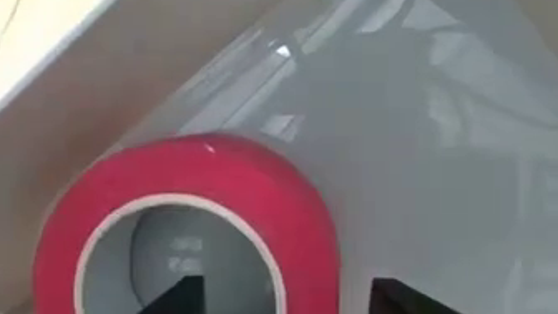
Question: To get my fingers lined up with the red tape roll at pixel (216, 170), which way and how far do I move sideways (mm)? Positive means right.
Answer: -13

